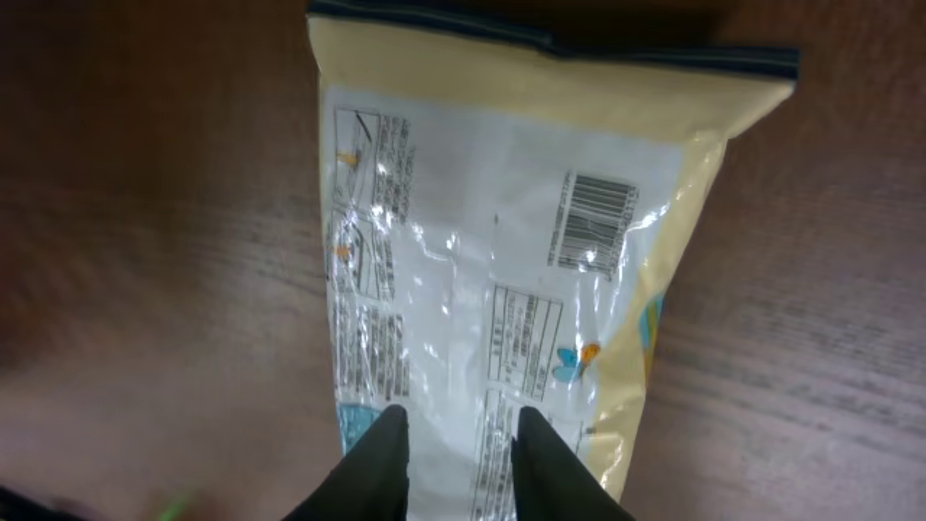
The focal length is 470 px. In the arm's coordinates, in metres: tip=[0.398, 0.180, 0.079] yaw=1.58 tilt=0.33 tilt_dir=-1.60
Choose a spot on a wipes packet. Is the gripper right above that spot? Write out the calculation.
Wipes packet: at (523, 157)
Going straight down, the gripper lands at: (517, 306)
Error right in the picture ≈ -0.001 m
Error up in the picture ≈ 0.045 m
Picture right, in the arm's axes = (cos(yaw), sin(yaw)) = (cos(1.58), sin(1.58)) = (-0.009, 1.000)
Picture up, in the arm's axes = (-sin(yaw), cos(yaw)) = (-1.000, -0.009)
Move = error right × picture right + error up × picture up = -0.001 × (-0.009, 1.000) + 0.045 × (-1.000, -0.009) = (-0.045, -0.001) m
Goal = tip + move = (0.398, 0.180) + (-0.045, -0.001) = (0.353, 0.179) m
Distance to move = √((-0.045)² + (-0.001)²) = 0.045 m
Lined up (within 0.02 m)? 0.045 ≥ 0.02, so no
